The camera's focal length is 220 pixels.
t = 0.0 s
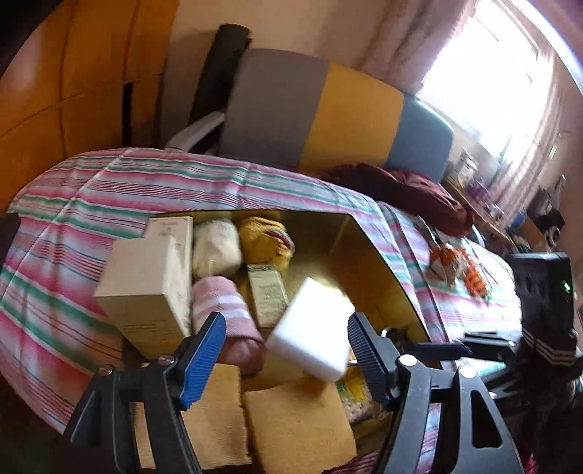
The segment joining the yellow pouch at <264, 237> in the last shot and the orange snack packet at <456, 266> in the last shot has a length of 34.1cm.
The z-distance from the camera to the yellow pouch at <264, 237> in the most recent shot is 23.4cm.
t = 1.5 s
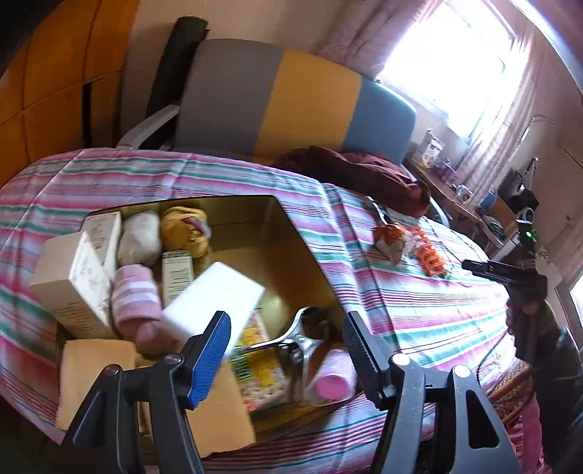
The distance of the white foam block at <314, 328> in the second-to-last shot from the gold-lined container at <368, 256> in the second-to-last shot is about 15.8cm.
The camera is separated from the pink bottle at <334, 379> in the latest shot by 14.0cm.
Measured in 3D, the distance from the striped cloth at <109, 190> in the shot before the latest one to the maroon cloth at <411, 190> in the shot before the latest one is 69.3cm.
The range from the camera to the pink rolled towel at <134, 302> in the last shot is 15.1cm.
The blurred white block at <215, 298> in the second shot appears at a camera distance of 17.3cm.
